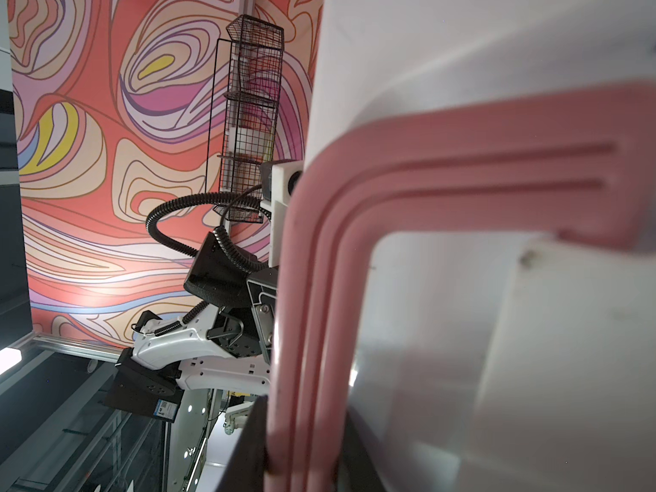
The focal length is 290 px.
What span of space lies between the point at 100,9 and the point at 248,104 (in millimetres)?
398

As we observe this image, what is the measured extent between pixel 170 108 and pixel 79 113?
0.235 m

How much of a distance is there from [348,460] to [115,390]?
501mm

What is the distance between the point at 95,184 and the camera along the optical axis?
0.699m

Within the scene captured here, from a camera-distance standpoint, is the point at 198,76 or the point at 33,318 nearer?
the point at 198,76

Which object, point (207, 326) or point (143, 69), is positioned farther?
point (143, 69)

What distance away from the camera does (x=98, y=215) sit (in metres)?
0.718

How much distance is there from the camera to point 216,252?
10.86 inches

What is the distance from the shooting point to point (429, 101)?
0.176 ft

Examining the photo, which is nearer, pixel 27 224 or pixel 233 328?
pixel 233 328

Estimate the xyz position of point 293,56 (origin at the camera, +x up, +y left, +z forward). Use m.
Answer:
(0.427, 0.088, 0.688)

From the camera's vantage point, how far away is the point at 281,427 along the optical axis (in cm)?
6.8

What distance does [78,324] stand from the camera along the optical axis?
787 millimetres

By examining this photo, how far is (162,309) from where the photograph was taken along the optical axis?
2.614 feet

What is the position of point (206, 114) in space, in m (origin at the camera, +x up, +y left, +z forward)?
(0.308, 0.309, 0.690)

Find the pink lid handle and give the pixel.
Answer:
[313, 302]

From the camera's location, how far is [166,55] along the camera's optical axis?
65.2cm

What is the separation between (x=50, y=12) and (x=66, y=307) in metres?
0.722
